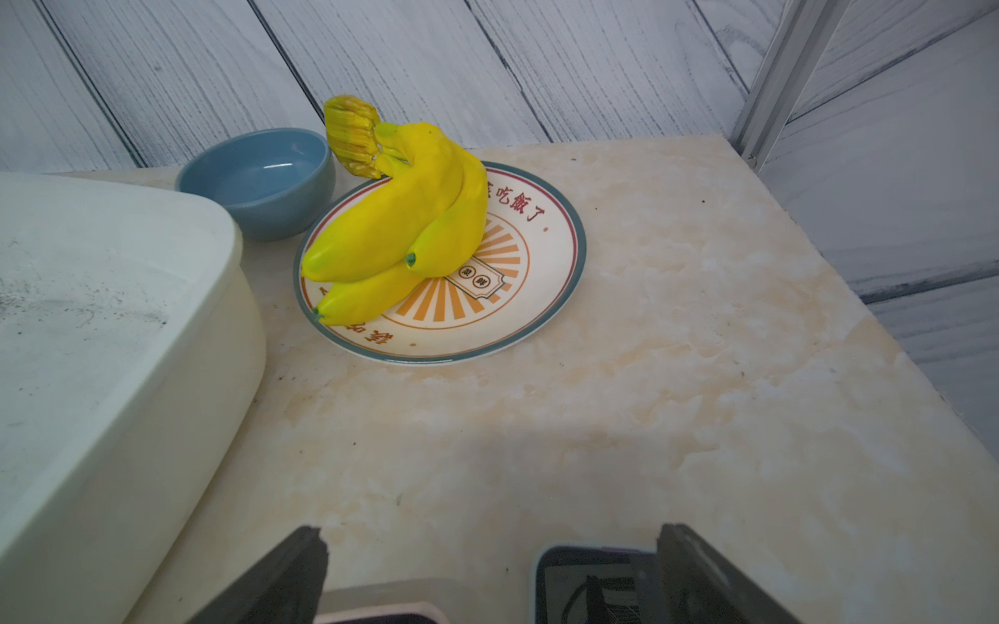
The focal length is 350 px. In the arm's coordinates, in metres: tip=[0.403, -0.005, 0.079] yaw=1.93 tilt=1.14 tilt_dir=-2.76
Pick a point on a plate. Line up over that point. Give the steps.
Plate: at (557, 281)
Going straight down, the gripper lands at: (501, 563)
Error right in the image ≈ 0.037 m
Error up in the image ≈ 0.143 m
Image right, in the arm's axes = (cos(yaw), sin(yaw)) = (cos(1.93), sin(1.93)) = (-0.352, 0.936)
Image up, in the arm's axes = (-sin(yaw), cos(yaw)) = (-0.936, -0.352)
Move = error right × image right + error up × image up = 0.037 × (-0.352, 0.936) + 0.143 × (-0.936, -0.352) = (-0.147, -0.016) m
Target = tip + move = (0.403, -0.005) + (-0.147, -0.016) = (0.256, -0.021) m
Distance to move = √((-0.147)² + (-0.016)²) = 0.148 m
Lined up before moving (within 0.02 m)? 0.148 ≥ 0.02, so no
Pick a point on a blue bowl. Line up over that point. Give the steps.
Blue bowl: at (259, 179)
Going straight down, the gripper lands at: (501, 563)
Error right in the image ≈ -0.220 m
Error up in the image ≈ 0.278 m
Image right, in the arm's axes = (cos(yaw), sin(yaw)) = (cos(1.93), sin(1.93)) = (-0.352, 0.936)
Image up, in the arm's axes = (-sin(yaw), cos(yaw)) = (-0.936, -0.352)
Move = error right × image right + error up × image up = -0.220 × (-0.352, 0.936) + 0.278 × (-0.936, -0.352) = (-0.183, -0.304) m
Target = tip + move = (0.403, -0.005) + (-0.183, -0.304) = (0.220, -0.309) m
Distance to move = √((-0.183)² + (-0.304)²) = 0.355 m
Lined up before moving (within 0.02 m)? 0.355 ≥ 0.02, so no
